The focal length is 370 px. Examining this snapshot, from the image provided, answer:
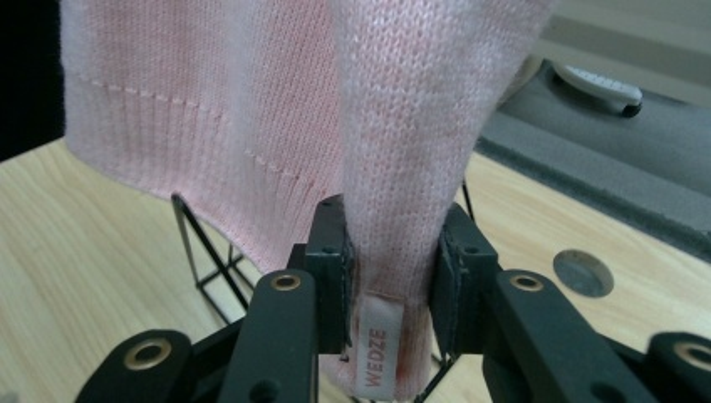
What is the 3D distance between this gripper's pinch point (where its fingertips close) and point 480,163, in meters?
0.339

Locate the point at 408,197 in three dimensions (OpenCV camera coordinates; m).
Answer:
(0.012, -0.001, 0.079)

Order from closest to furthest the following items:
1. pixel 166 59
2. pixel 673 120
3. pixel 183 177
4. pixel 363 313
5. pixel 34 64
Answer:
pixel 363 313, pixel 166 59, pixel 183 177, pixel 34 64, pixel 673 120

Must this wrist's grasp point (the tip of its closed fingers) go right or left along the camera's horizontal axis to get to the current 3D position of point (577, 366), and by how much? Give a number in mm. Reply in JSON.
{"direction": "right", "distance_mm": 22}

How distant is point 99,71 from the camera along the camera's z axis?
0.130m

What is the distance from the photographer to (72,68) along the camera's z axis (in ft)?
0.424

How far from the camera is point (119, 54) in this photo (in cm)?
12.7

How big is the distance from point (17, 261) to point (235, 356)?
1.312 feet

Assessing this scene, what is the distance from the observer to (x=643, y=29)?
3.236ft

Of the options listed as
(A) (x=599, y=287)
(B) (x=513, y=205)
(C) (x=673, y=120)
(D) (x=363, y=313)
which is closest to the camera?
(D) (x=363, y=313)

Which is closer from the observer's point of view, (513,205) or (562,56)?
(513,205)

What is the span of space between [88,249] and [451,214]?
14.44 inches

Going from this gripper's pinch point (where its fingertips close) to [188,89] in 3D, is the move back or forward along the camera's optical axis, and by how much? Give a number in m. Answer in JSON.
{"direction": "forward", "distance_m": 0.025}

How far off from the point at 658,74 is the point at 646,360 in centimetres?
130.8

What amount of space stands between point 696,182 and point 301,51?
162.6 centimetres

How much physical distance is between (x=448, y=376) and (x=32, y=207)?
432mm

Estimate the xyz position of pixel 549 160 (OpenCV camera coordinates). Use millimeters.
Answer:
(705, -148, 1315)

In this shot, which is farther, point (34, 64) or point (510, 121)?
point (510, 121)

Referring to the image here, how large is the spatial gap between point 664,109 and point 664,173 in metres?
0.450

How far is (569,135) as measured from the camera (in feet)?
4.631

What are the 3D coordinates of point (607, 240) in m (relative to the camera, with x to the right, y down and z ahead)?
(0.240, 0.038, 0.342)

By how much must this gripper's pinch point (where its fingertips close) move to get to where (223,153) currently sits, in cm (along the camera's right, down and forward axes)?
(-6.1, -2.5, 3.2)

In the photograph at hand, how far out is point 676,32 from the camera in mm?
945

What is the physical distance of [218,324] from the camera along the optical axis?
11.24 inches

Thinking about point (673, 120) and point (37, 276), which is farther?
point (673, 120)

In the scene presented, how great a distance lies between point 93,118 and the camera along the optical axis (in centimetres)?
14.0

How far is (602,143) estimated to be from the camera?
1377 millimetres
